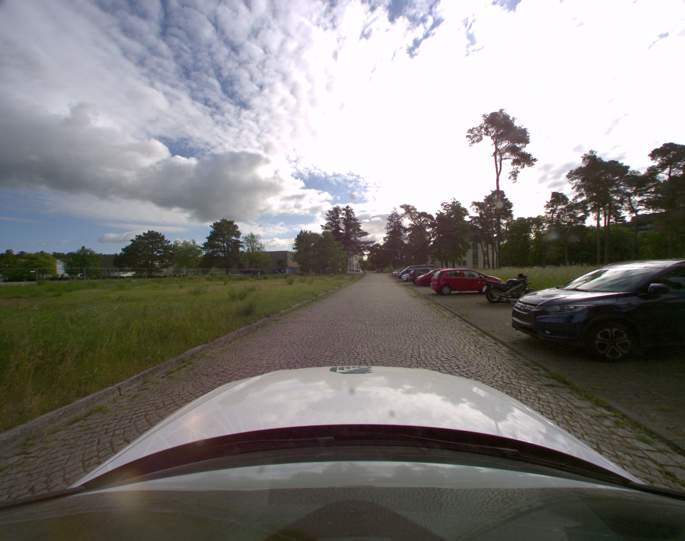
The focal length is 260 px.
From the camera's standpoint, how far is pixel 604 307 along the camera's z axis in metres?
4.11

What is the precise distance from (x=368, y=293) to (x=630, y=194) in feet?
216

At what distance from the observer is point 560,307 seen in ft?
14.4

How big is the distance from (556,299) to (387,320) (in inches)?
154

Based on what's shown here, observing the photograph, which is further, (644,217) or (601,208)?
(644,217)

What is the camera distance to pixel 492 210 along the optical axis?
53.1 metres

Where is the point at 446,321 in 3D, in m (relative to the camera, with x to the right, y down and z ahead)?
(2.81, 1.48, 7.24)

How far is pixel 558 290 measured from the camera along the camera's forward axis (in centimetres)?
501

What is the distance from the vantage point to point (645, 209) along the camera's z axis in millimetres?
49969

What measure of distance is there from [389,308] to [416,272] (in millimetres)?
15987

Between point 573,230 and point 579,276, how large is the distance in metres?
76.7

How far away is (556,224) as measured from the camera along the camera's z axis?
70.3 metres

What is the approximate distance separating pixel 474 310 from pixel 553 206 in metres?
82.4

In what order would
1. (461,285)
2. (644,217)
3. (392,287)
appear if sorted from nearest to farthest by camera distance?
(461,285) < (392,287) < (644,217)

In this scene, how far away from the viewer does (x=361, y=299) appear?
12436 mm

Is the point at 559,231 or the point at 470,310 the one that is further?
the point at 559,231

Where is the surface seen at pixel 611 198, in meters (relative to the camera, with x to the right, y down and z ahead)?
(44.83, -11.83, 43.46)

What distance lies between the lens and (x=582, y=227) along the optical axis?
6285 cm

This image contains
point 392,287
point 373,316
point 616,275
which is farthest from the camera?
point 392,287

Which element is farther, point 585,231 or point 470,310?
point 585,231

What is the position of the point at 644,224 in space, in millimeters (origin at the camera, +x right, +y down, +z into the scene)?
(63201, -9411, 54405)

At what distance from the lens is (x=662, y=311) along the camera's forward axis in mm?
3994

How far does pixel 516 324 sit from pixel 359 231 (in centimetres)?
7310
